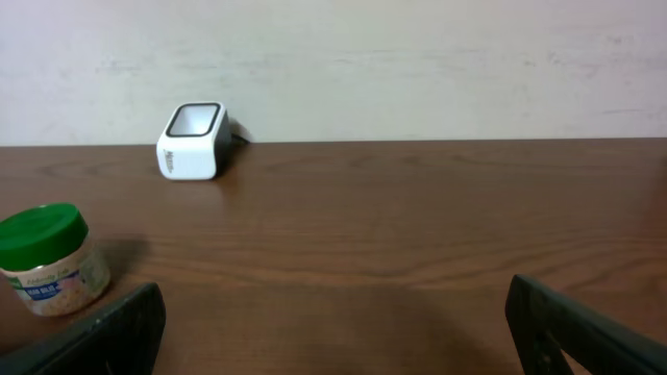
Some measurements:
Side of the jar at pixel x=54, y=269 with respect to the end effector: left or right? left
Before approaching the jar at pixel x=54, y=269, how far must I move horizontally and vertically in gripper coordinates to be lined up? left by 230 mm, then down by 107 mm
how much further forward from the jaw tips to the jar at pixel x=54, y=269 151 mm
